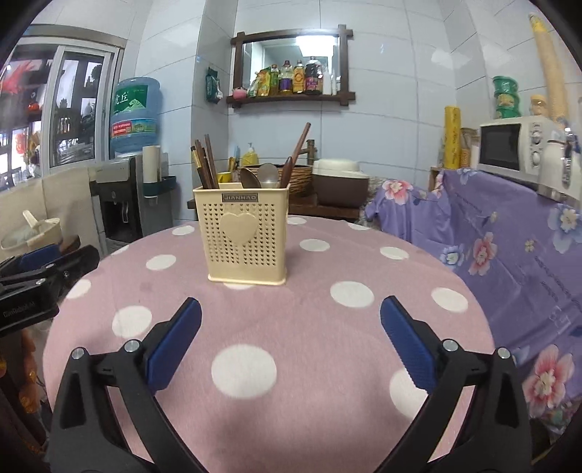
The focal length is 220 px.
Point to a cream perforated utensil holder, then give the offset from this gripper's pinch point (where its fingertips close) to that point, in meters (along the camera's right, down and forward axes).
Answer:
(245, 237), offset (-0.068, -0.034, 0.199)

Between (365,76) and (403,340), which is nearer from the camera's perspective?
(403,340)

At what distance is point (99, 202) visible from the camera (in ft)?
2.821

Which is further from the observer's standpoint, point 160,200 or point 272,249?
point 160,200

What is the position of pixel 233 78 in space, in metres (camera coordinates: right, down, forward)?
(-0.372, -1.017, 1.163)

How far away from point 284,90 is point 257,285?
116.2cm

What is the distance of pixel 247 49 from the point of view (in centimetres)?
108.5

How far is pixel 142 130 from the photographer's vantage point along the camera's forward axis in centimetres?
80.8

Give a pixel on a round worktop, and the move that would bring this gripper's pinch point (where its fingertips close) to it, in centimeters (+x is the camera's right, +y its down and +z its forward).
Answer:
(312, 327), offset (2.7, 8.1, 13.6)

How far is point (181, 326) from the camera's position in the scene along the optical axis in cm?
8.3

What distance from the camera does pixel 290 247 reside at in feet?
1.637

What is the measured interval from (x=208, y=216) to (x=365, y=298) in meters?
0.269

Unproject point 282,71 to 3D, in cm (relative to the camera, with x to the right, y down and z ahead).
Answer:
(-4.7, -96.4, 105.8)

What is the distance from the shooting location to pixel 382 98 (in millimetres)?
1067

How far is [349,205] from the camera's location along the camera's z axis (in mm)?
864

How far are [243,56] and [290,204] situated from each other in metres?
1.103

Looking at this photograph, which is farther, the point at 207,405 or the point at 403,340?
the point at 207,405

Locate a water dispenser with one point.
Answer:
(123,189)

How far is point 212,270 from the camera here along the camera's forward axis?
14.09 inches

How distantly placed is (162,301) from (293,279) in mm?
220
